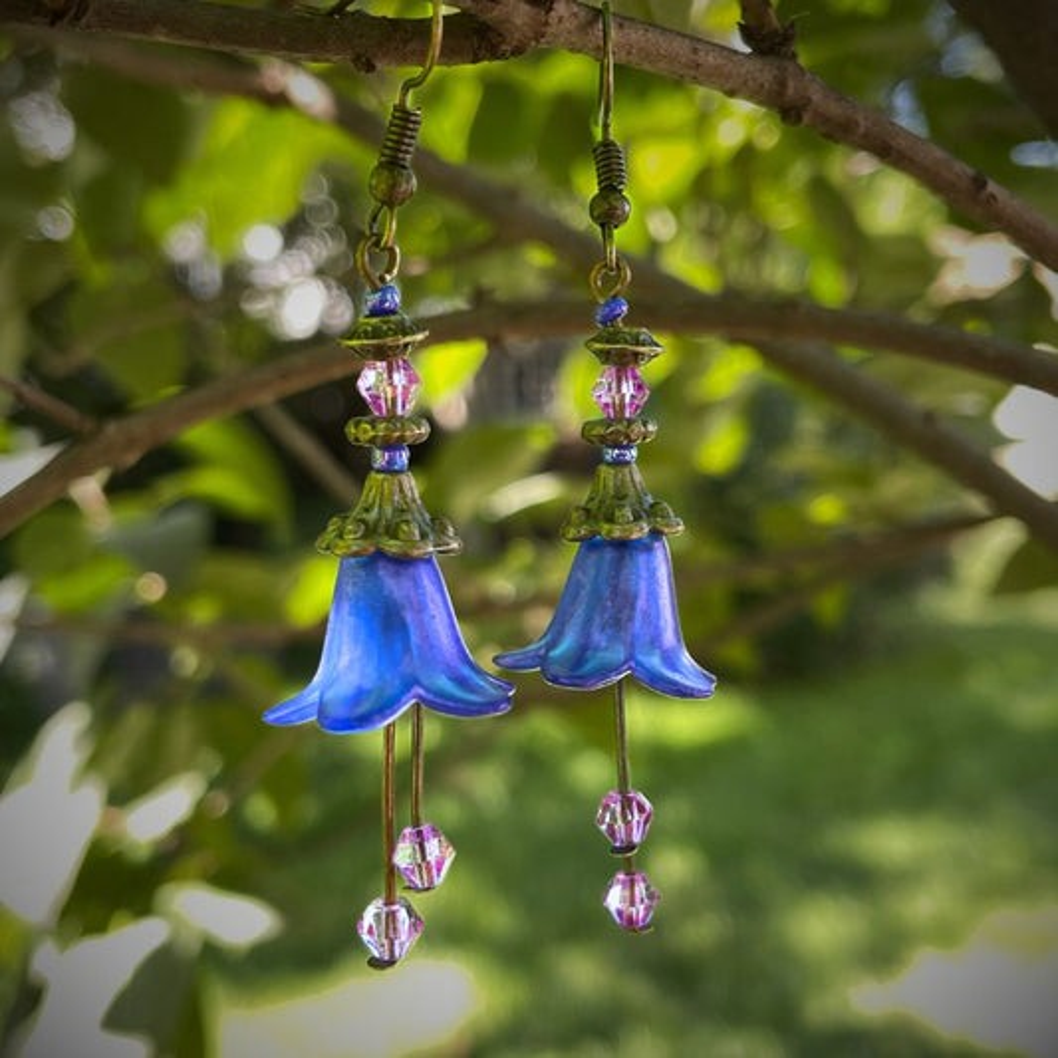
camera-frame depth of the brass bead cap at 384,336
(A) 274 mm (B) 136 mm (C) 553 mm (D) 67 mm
(B)
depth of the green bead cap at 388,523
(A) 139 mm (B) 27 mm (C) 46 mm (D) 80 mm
(A)
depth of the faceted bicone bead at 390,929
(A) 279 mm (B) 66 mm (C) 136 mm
(C)
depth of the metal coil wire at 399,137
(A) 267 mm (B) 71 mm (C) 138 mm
(C)
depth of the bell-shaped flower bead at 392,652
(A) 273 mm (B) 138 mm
(B)
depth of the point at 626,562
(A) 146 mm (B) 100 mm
(A)
